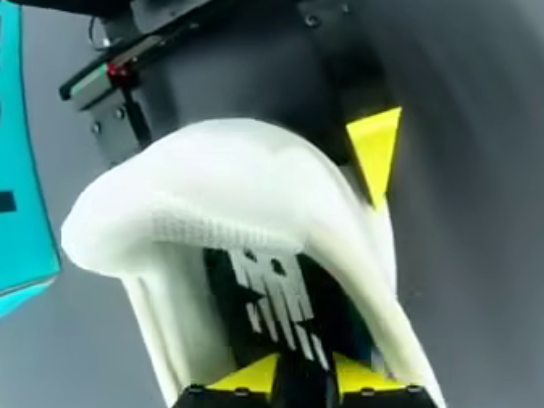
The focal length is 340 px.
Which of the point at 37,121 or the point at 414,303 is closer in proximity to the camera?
the point at 414,303

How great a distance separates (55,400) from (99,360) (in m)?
0.101

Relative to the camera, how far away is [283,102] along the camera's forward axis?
16.3cm

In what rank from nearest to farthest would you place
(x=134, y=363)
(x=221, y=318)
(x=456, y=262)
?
(x=221, y=318), (x=456, y=262), (x=134, y=363)

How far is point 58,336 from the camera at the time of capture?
213 millimetres

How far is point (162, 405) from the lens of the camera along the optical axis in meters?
0.191

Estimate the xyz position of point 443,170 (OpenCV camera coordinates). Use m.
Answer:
(0.080, -0.017, 0.145)

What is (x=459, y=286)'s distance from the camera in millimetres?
145

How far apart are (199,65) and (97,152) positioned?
8.4 cm

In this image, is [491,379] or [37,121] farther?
[37,121]

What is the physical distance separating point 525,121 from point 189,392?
0.185m

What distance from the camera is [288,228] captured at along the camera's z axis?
0.226 feet

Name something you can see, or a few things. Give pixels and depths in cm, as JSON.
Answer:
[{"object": "black insole", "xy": [273, 289], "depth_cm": 11.6}]

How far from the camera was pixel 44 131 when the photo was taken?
8.17 inches

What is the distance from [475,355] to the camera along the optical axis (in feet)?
0.467

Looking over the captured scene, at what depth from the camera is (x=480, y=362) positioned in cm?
14.2

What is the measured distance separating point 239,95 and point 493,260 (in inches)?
5.98

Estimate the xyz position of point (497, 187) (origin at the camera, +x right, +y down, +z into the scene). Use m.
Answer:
(0.108, -0.009, 0.139)
